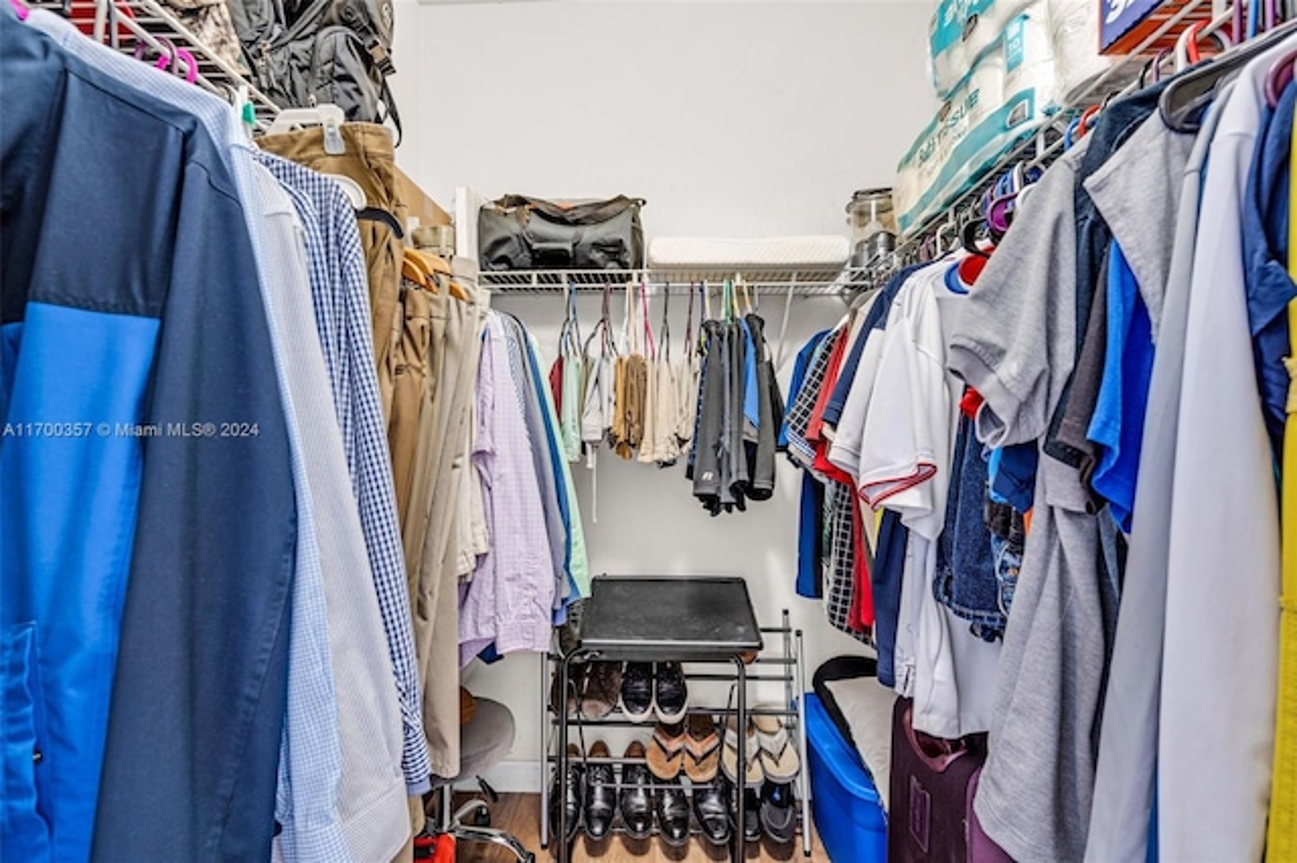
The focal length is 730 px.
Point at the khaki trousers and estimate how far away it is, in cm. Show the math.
Position in the image: (442, 519)
Endpoints: (434, 770), (446, 292)
Size in the image = sqrt((446 - 434)^2 + (770 - 292)^2) = 478 px
Real size ≈ 102.0 cm
Depth = focal length * real size / size in the image = 730 * 102.0 / 478 = 155.8 cm
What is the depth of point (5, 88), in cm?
79.0
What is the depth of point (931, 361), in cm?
162.2
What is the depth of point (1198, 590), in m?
0.907
